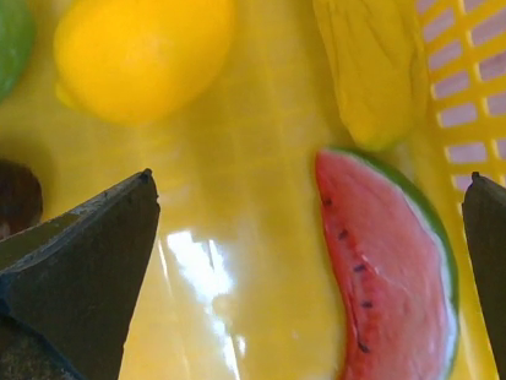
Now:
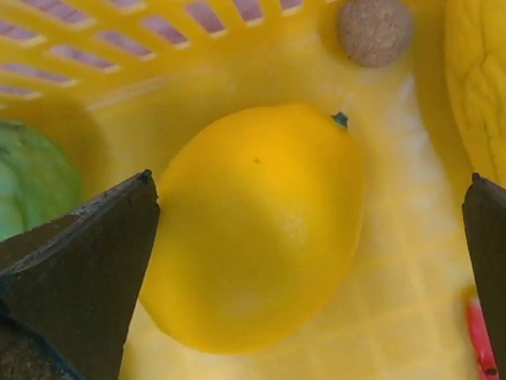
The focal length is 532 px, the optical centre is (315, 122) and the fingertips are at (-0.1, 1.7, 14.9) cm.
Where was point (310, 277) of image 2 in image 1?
[186, 68]
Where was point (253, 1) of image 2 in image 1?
out of view
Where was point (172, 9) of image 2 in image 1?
out of view
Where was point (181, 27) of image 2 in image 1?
out of view
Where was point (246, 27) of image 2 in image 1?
out of view
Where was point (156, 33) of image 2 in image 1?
out of view
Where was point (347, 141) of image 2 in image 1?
out of view
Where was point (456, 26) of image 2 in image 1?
out of view
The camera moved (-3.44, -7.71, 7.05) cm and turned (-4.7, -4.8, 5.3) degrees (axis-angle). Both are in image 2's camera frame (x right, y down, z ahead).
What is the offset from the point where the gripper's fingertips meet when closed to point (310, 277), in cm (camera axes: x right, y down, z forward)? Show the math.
In image 1: (186, 68)
Lens distortion: small
Corrected for the turn = (186, 68) rotated by (4.7, 4.8, -5.3) degrees = (225, 35)
Parallax in y = 35 - 277 = -242 px
Pixels from centre = 35 - 122 = -87 px
Depth = (focal length · move down - pixels from centre · move ahead) / parallax = (532 · (-7.71) - (-87) · 7.05) / (-242) = (-4101.72 - (-613.35)) / (-242) = -3488.37 / (-242) = 14.4 cm
Right of the camera = (x - centre x) · depth / focal length = (310 - 315) · 14.4 / 532 = -0.1 cm
Down from the camera = (y - centre y) · depth / focal length = (277 - 122) · 14.4 / 532 = 4.2 cm
From the fingertips = (right, down, depth) - fingertips = (-0.1, 4.2, 14.4) - (-0.1, 1.7, 14.9) = (0.0, 2.5, -0.5) cm
Would the fingertips close on that exact spot? maybe
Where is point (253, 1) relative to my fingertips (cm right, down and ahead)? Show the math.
In image 1: out of view, so can't triangulate
Estimated depth ≈ 16.2 cm
Right of the camera = (x - centre x) · depth / focal length = (253 - 315) · 16.2 / 532 = -1.9 cm
Down from the camera = (y - centre y) · depth / focal length = (1 - 122) · 16.2 / 532 = -3.7 cm
From the fingertips = (right, down, depth) - fingertips = (-1.9, -3.7, 16.2) - (-0.1, 1.7, 14.9) = (-1.8, -5.4, 1.3) cm
Would the fingertips close on that exact spot? no
